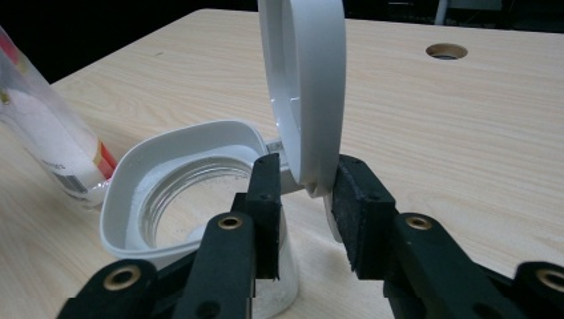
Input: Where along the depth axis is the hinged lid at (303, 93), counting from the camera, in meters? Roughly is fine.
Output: 0.07 m
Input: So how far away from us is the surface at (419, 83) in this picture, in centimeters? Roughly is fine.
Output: 33 cm
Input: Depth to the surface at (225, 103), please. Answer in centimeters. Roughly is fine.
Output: 36 cm
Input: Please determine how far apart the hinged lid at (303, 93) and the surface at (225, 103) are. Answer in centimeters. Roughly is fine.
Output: 31 cm
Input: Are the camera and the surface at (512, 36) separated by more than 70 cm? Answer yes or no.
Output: no
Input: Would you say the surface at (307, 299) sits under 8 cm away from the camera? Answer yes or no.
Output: no
